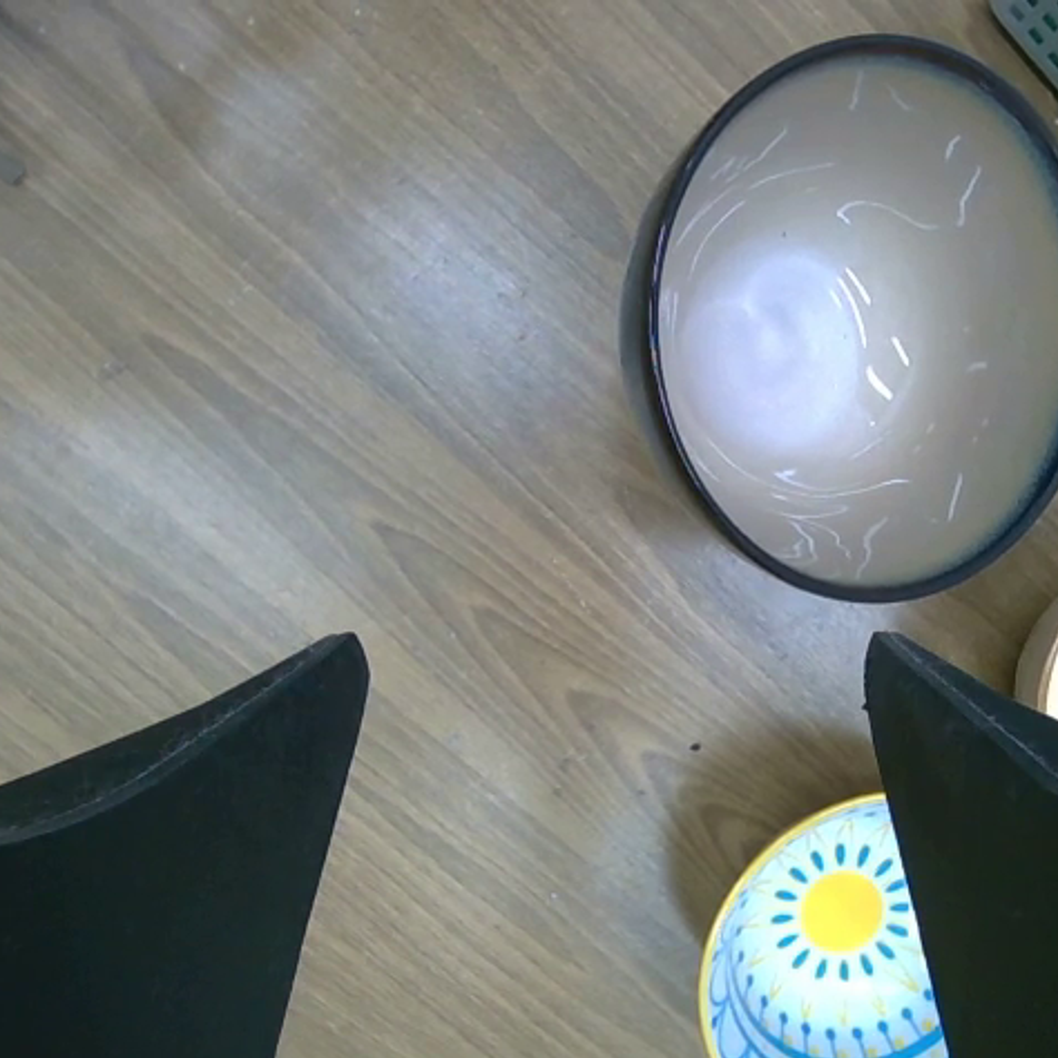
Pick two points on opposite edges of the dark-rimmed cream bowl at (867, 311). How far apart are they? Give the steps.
Physical size ≈ 12.2 cm
Edges: (750, 82), (999, 554)
Size in the image = √((999 − 750)² + (554 − 82)²) = 534 px
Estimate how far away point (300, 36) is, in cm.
29.3
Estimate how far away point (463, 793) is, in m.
0.314
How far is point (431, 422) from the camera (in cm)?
30.5
